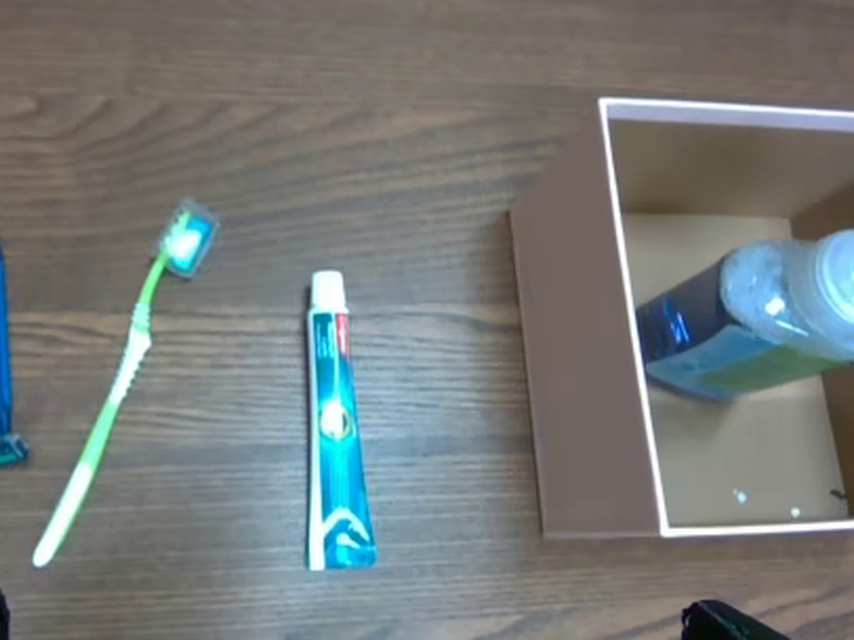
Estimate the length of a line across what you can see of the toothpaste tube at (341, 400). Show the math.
True size ≈ 14.2 cm
Edges: (341, 276), (341, 567)
Size in pixels = 567 - 276 = 291 px
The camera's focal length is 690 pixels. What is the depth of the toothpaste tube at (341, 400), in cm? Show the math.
Depth = focal length * true size / size in pixels = 690 * 14.2 / 291 = 33.7 cm
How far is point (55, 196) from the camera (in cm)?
35.0
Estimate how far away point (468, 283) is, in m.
0.376
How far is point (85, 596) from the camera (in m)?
0.309
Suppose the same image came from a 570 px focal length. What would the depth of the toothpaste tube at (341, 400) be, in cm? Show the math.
Depth = focal length * true size / size in pixels = 570 * 14.2 / 291 = 27.8 cm
